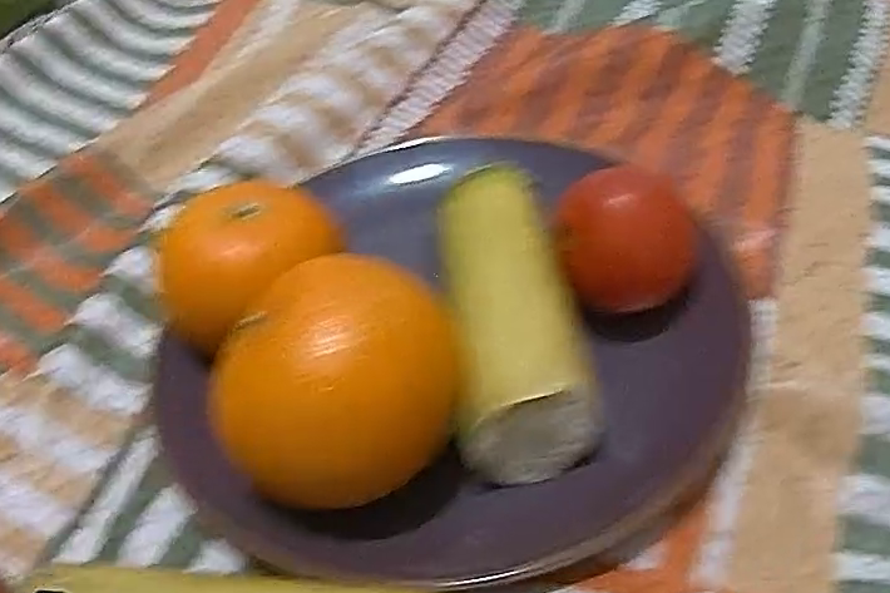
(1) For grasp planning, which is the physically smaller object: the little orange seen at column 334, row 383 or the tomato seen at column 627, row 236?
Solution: tomato
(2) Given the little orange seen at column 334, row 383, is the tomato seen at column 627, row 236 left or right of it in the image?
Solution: right
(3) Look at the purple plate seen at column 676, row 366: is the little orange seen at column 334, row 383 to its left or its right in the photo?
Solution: left
